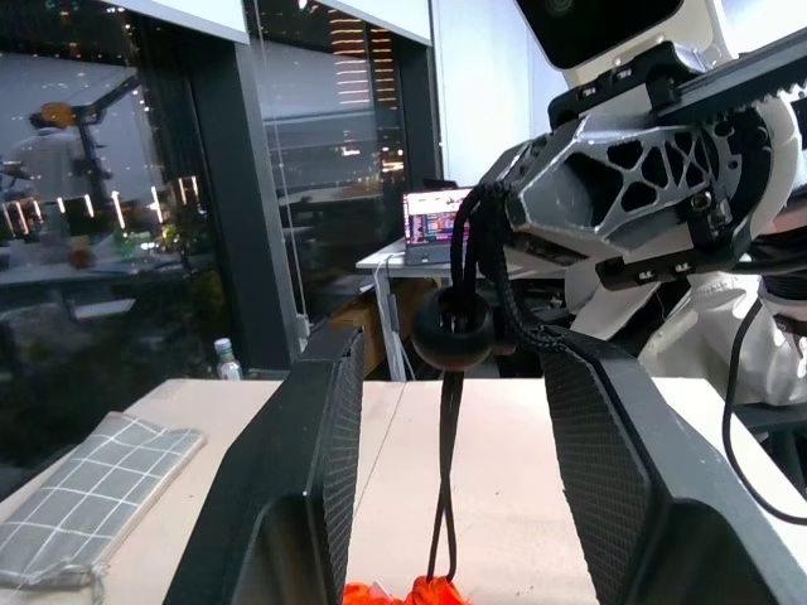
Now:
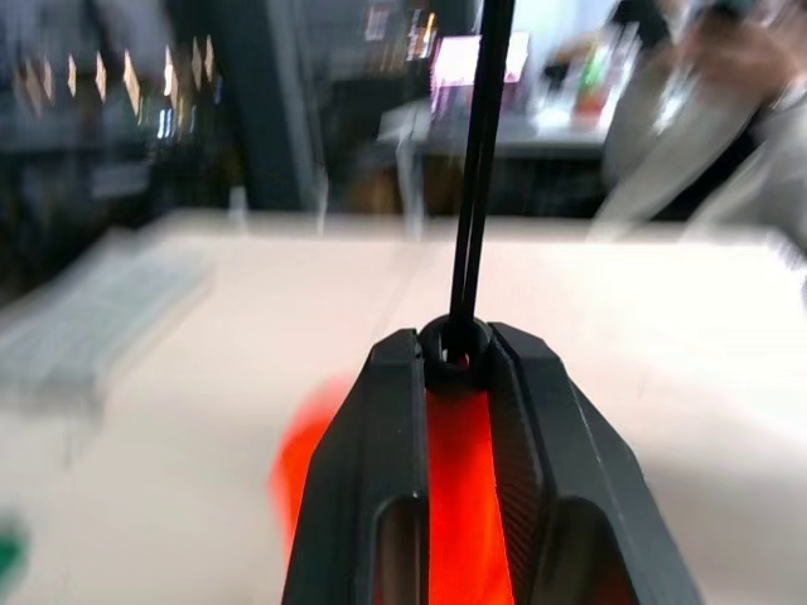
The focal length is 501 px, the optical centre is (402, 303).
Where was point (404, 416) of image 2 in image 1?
on the gripper
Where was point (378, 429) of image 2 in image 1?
on the gripper
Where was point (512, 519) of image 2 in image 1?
on the gripper
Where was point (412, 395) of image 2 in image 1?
on the gripper
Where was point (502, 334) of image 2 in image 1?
on the gripper
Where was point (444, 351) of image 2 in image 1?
on the gripper
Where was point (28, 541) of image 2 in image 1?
out of view
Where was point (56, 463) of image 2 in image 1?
out of view
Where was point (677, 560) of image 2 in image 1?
on the gripper
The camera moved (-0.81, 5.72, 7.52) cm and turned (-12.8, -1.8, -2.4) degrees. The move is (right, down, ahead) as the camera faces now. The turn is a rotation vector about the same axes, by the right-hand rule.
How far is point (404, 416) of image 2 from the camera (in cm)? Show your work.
Match in image 1: it moves with the camera, so can't triangulate
Depth by eye: about 6.8 cm
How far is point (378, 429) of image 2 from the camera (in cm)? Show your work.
Match in image 1: it moves with the camera, so can't triangulate
Depth by eye: about 6.7 cm
